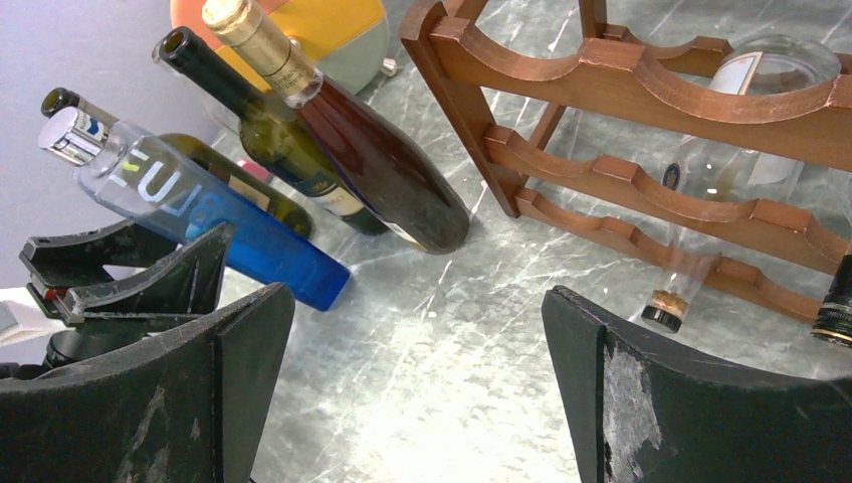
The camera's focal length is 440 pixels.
The scalloped rail at [737, 279] or the black cap at [658, 317] — which is the hand nearer to? Tell me briefly.
the black cap
Along the approach vector, what's the offset from the TCP to the silver cap at [75, 133]? Answer in a sentence.
I'd say 145mm.
What distance lies between the likeliest wine bottle at [386, 168] and the tips of the gripper? Tell me briefly.
approx 215mm
Before grasping the silver cap at [75, 133], should you move the gripper right?
no
